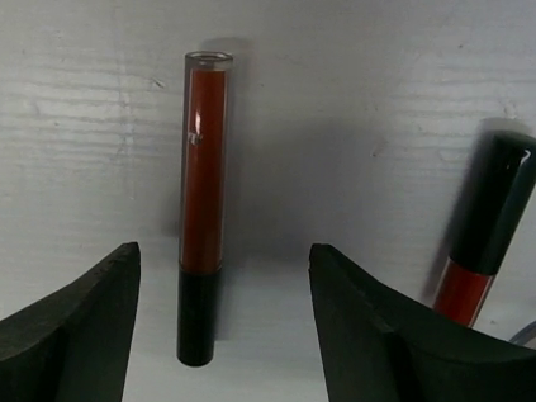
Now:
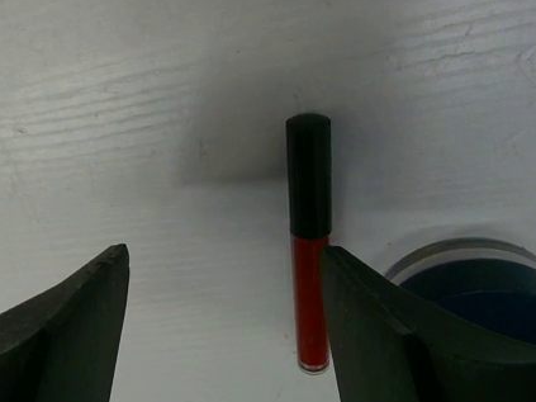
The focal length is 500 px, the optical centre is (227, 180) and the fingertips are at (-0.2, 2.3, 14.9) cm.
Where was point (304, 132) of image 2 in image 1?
[513, 149]
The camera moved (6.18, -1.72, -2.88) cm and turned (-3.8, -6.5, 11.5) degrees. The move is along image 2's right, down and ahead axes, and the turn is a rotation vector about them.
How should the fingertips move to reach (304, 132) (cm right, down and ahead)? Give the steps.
Match in image 1: (513, 149)
Lens distortion: small
Corrected for the turn = (513, 149) rotated by (3.8, 6.5, -11.5) degrees = (580, 45)
Parallax in x = 580 − 304 = 276 px
Pixels from centre = 580 − 227 = 353 px
Depth = (focal length × move right − pixels from centre × move ahead) / parallax = (500 × 6.18 − 353 × (-2.88)) / 276 = (3090 − (-1016.64)) / 276 = 4106.64 / 276 = 14.9 cm
Right of the camera = (x − centre x) × depth / focal length = (304 − 227) × 14.9 / 500 = 2.3 cm
Down from the camera = (y − centre y) × depth / focal length = (132 − 180) × 14.9 / 500 = -1.4 cm
From the fingertips = (right, down, depth) − fingertips = (2.3, -1.4, 14.9) − (-0.2, 2.3, 14.9) = (2.5, -3.7, 0.0) cm
Would the fingertips close on that exact spot? no
